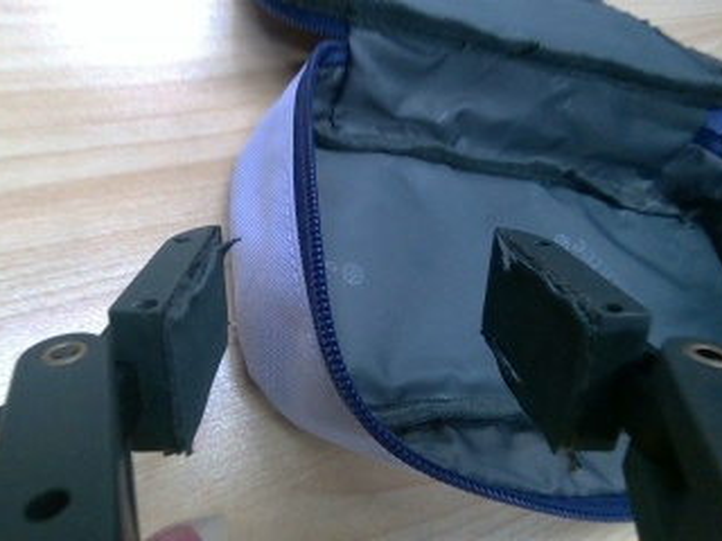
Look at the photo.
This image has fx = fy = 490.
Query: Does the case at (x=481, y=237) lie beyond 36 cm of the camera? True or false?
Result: False
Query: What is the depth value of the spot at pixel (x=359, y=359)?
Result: About 12.8 cm
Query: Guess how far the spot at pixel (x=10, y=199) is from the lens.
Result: About 12.4 cm
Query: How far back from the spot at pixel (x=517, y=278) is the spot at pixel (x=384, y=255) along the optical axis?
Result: About 5.4 cm
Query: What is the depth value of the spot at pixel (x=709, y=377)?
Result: About 6.9 cm
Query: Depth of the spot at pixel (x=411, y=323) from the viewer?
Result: About 14.3 cm
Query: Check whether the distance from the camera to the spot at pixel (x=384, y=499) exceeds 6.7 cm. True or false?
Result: True
